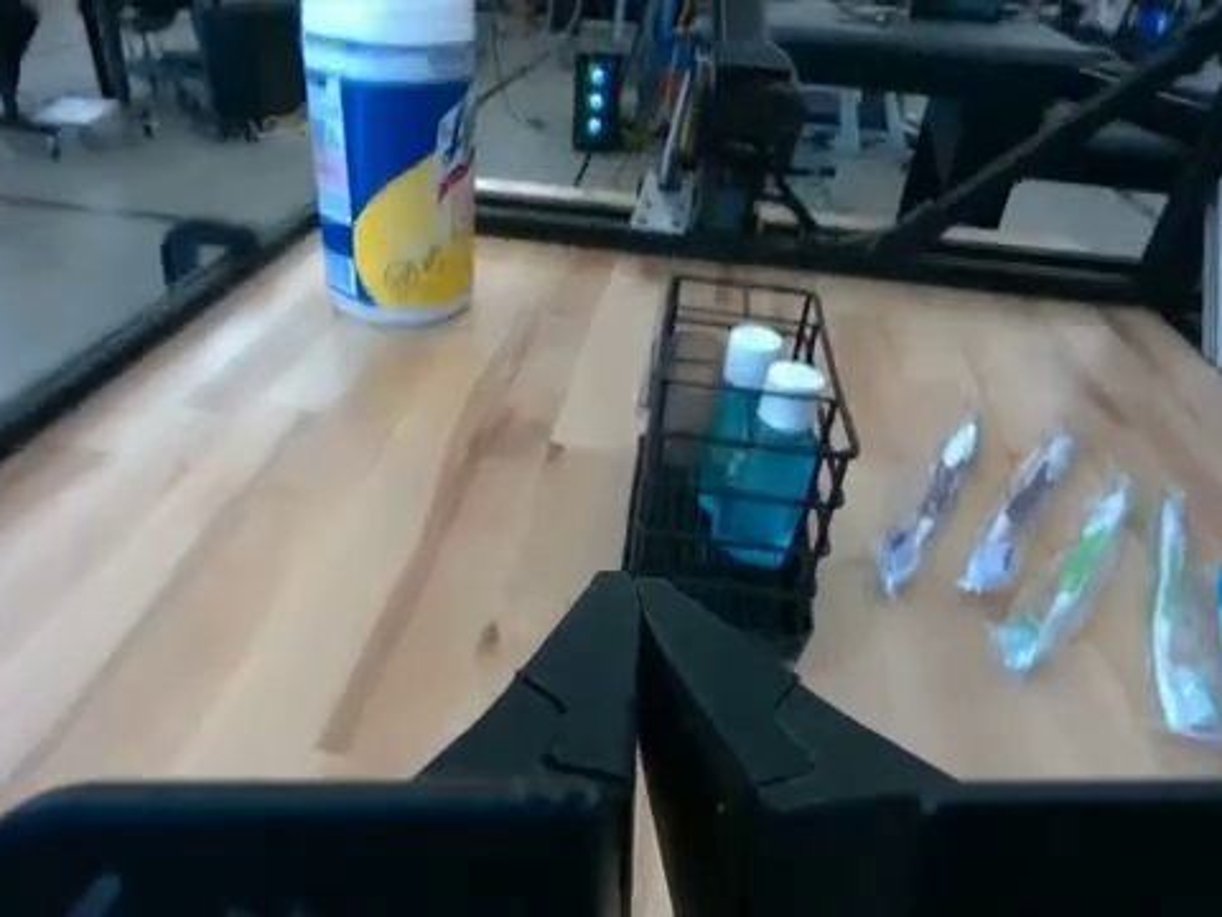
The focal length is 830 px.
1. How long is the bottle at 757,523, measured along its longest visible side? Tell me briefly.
I make the bottle at 757,523 about 0.095 m.
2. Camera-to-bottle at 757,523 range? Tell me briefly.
Estimated at 0.385 m.
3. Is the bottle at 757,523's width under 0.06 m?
yes
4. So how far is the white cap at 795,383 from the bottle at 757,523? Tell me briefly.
The distance is about 0.067 m.
